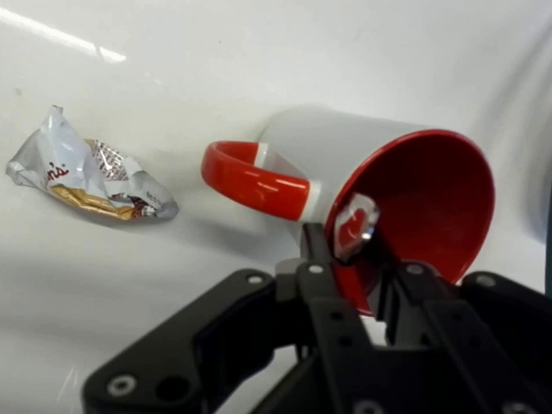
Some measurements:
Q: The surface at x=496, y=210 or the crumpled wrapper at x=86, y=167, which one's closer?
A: the crumpled wrapper at x=86, y=167
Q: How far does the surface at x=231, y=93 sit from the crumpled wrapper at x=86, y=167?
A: around 9.5 cm
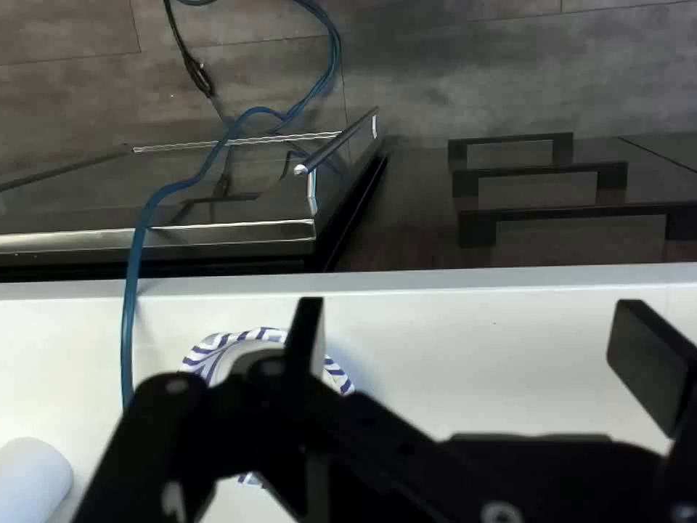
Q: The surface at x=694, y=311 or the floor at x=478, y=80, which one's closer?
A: the surface at x=694, y=311
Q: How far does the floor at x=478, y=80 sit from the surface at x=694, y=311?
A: around 110.8 cm
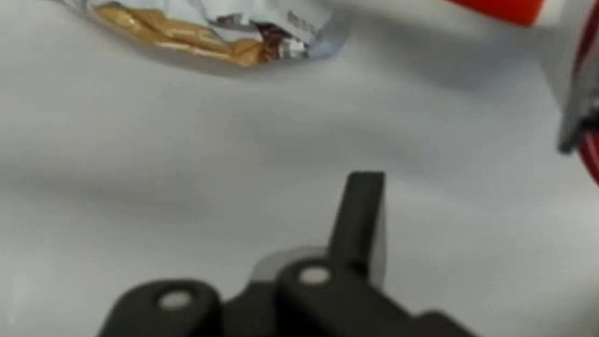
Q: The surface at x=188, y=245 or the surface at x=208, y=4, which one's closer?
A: the surface at x=208, y=4
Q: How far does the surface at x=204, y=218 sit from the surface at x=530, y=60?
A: around 13.2 cm
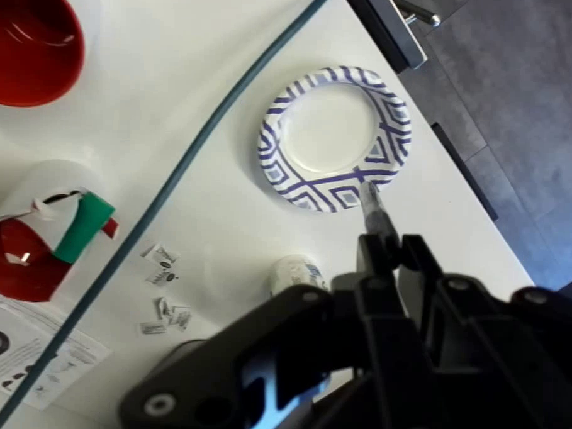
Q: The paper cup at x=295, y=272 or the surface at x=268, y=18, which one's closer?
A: the surface at x=268, y=18
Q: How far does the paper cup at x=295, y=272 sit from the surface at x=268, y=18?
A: around 26.8 cm
